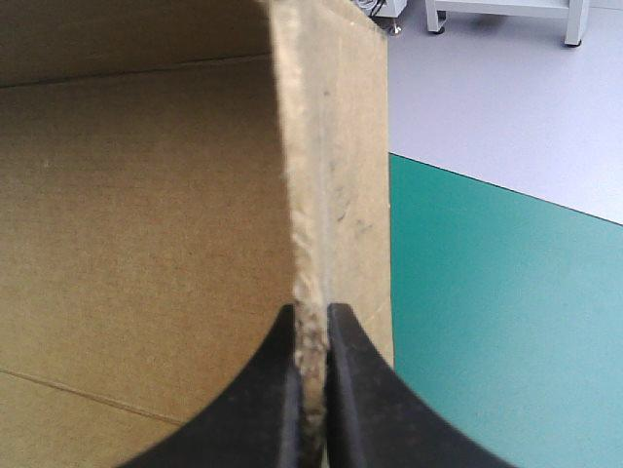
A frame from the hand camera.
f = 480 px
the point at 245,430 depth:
0.07 meters
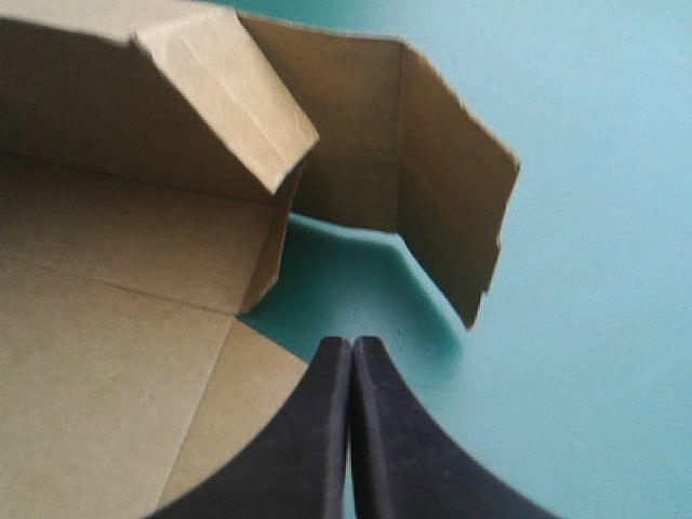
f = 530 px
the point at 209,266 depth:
0.42 meters
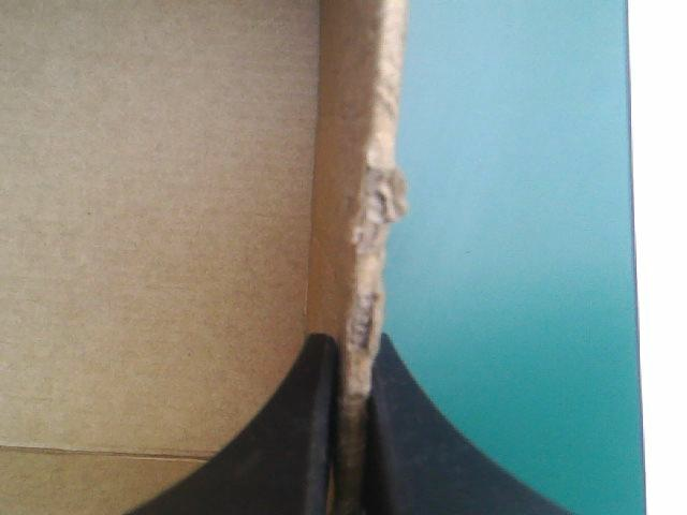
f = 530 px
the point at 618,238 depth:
0.22 meters
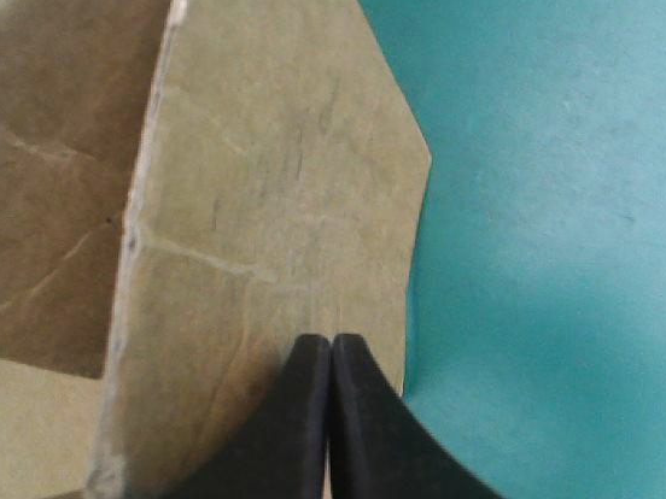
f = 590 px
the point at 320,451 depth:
0.08 meters
